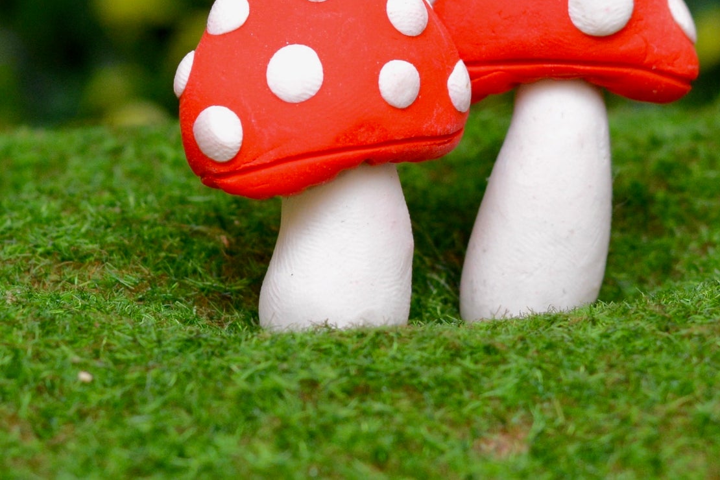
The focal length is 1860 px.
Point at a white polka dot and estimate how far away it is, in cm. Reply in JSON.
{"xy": [600, 3], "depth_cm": 20.6}
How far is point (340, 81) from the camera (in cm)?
19.3
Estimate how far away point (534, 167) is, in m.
0.21
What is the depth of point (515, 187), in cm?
21.3
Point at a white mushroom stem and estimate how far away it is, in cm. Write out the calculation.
Position in the image: (543, 207)
Endpoints: (514, 316), (577, 80)
Size in pixels = sqrt((577 - 514)^2 + (316 - 80)^2) = 244 px
True size ≈ 2.8 cm
Distance from the camera = focal length * true size / size in pixels = 1860 * 2.8 / 244 = 21.3 cm
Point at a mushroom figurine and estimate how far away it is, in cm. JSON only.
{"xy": [562, 12], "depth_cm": 20.7}
